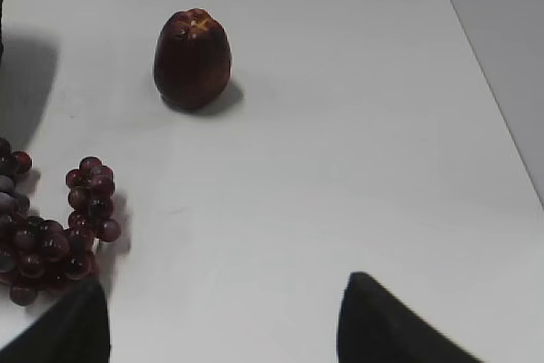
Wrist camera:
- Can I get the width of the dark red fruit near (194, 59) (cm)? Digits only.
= 6.4
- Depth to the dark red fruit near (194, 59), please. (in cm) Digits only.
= 40.2
